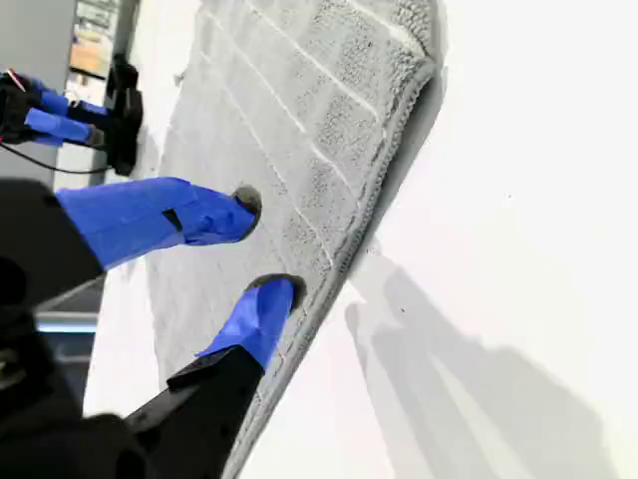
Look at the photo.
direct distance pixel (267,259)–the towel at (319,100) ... 75 mm
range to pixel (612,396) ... 84 mm
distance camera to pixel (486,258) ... 110 mm
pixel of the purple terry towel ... No purple terry towel visible
